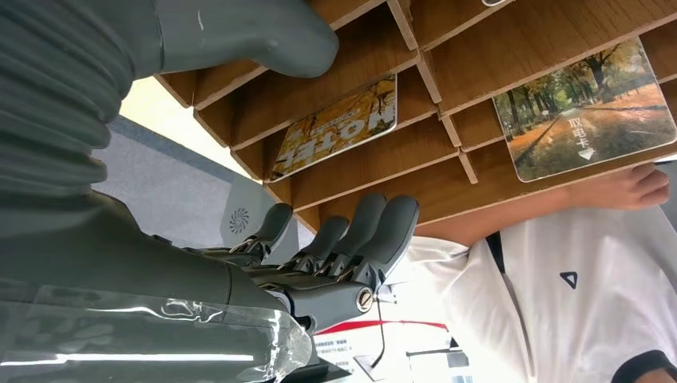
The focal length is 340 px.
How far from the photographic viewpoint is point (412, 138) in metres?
0.155

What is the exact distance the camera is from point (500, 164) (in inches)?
6.25

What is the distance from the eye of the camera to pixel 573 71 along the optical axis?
0.125m
